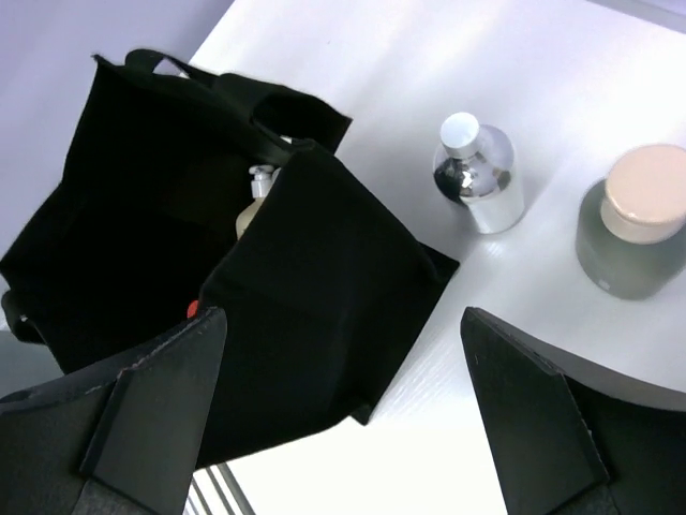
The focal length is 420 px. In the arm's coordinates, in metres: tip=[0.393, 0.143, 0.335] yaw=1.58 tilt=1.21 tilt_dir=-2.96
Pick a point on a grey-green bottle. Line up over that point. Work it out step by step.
Grey-green bottle: at (627, 259)
Going straight down, the gripper lands at: (480, 365)
Offset right in the image ≈ 0.125 m
Offset up in the image ≈ 0.061 m
Image right, in the arm's axes = (cos(yaw), sin(yaw)) = (cos(1.58), sin(1.58)) = (-0.009, 1.000)
Image up, in the arm's axes = (-sin(yaw), cos(yaw)) = (-1.000, -0.009)
Move = offset right × image right + offset up × image up = 0.125 × (-0.009, 1.000) + 0.061 × (-1.000, -0.009) = (-0.062, 0.124) m
New position = tip + move = (0.393, 0.143) + (-0.062, 0.124) = (0.331, 0.267) m
Length of the move = √((-0.062)² + 0.124²) = 0.139 m
Lined up already (within 0.02 m)? 0.139 ≥ 0.02, so no
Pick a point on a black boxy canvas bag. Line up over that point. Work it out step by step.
Black boxy canvas bag: at (323, 269)
Going straight down, the gripper lands at: (480, 365)
Offset right in the image ≈ -0.060 m
Offset up in the image ≈ 0.051 m
Image right, in the arm's axes = (cos(yaw), sin(yaw)) = (cos(1.58), sin(1.58)) = (-0.009, 1.000)
Image up, in the arm's axes = (-sin(yaw), cos(yaw)) = (-1.000, -0.009)
Move = offset right × image right + offset up × image up = -0.060 × (-0.009, 1.000) + 0.051 × (-1.000, -0.009) = (-0.050, -0.060) m
New position = tip + move = (0.393, 0.143) + (-0.050, -0.060) = (0.343, 0.083) m
Length of the move = √((-0.050)² + (-0.060)²) = 0.078 m
Lined up already (within 0.02 m)? 0.078 ≥ 0.02, so no
